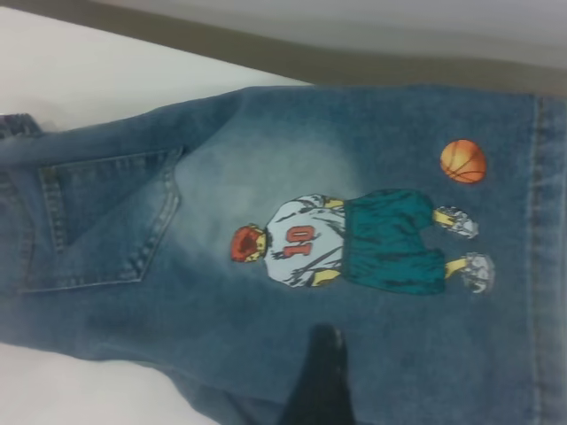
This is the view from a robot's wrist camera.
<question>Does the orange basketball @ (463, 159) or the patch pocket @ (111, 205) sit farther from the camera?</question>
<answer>the patch pocket</answer>
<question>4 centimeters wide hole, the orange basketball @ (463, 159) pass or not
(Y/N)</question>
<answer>Y</answer>
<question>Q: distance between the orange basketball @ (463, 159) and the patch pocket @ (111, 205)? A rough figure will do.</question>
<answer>about 25 centimeters</answer>
